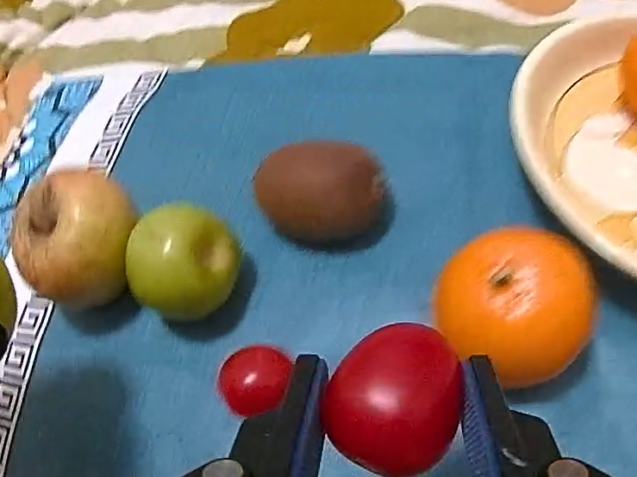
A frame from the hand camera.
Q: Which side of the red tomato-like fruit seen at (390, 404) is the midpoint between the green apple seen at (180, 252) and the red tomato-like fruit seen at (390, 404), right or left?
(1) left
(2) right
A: (1)
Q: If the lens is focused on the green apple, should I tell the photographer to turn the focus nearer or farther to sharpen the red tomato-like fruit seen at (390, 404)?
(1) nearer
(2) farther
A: (1)
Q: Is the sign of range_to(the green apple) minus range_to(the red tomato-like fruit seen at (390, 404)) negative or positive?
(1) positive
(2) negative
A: (1)
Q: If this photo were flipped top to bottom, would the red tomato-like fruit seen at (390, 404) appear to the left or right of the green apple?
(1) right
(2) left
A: (1)
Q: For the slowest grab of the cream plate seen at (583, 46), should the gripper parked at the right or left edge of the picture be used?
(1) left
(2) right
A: (1)
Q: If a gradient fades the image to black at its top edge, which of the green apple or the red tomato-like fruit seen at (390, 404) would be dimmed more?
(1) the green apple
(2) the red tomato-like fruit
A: (1)
